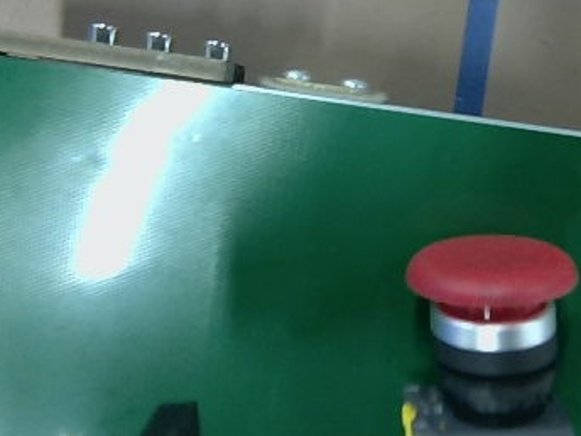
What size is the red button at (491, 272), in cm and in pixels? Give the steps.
Physical span ≈ 4.3 cm
Opposite edges: (407, 270), (576, 274)
Apparent span = √((576 - 407)² + (274 - 270)²) = 169 px
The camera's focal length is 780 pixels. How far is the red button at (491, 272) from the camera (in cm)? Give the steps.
Distance from the camera = focal length · physical span / apparent span = 780 · 4.3 / 169 = 19.8 cm
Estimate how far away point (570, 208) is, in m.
0.20
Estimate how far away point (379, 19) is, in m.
0.27
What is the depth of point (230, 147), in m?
0.20
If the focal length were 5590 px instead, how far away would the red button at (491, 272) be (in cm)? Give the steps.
Distance from the camera = focal length · physical span / apparent span = 5590 · 4.3 / 169 = 142.2 cm
